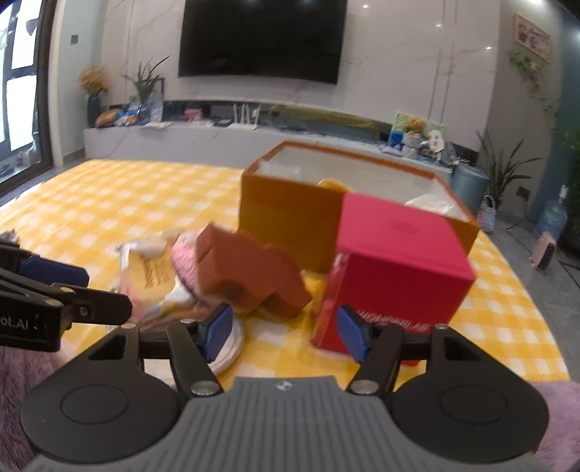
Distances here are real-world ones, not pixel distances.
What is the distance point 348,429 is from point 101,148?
2766 mm

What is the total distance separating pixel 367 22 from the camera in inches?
53.14

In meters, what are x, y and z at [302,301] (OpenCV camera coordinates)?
(0.015, 0.055, 0.270)

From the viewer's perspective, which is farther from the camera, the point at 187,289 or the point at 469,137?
the point at 469,137

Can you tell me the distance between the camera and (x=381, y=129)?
70.16 inches

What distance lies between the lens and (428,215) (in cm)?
26.1

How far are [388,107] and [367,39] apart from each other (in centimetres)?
53.4

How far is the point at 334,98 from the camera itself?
172.4cm

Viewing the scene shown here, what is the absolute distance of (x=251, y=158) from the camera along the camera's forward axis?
181.8 cm

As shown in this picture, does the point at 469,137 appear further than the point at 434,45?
Yes

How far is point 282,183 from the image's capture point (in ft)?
0.98

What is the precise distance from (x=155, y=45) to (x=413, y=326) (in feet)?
8.57

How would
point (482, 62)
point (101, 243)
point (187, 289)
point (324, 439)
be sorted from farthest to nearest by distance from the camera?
point (482, 62) > point (101, 243) > point (187, 289) > point (324, 439)

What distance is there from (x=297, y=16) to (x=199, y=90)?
976mm

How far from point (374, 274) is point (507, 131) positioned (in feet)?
7.59

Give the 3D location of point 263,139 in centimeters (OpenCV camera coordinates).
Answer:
(-16.2, -71.5, 172.9)

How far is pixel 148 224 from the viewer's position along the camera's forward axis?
1.343ft

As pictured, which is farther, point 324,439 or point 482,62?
point 482,62

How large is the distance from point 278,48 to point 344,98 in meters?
0.59

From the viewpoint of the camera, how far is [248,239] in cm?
26.0

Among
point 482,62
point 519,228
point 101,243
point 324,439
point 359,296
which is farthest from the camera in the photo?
point 519,228

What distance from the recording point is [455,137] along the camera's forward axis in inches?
64.96

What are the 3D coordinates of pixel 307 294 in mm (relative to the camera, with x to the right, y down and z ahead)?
(21, 50, 282)
